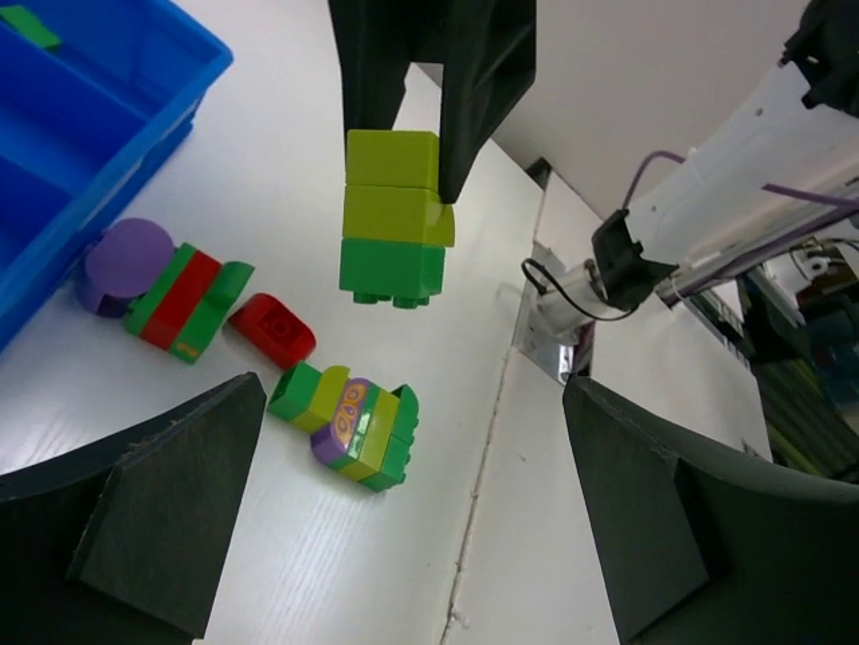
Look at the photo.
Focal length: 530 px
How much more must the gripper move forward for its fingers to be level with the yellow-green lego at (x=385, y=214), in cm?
Approximately 6.8 cm.
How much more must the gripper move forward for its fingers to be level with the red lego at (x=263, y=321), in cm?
Approximately 16.6 cm.
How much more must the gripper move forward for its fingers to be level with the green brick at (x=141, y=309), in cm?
Approximately 13.1 cm.
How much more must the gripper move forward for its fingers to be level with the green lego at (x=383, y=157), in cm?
Approximately 8.2 cm.
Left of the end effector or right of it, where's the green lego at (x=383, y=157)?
It's left for the green lego at (x=383, y=157).
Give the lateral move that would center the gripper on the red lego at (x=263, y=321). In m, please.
0.116 m left to line up with the red lego at (x=263, y=321).
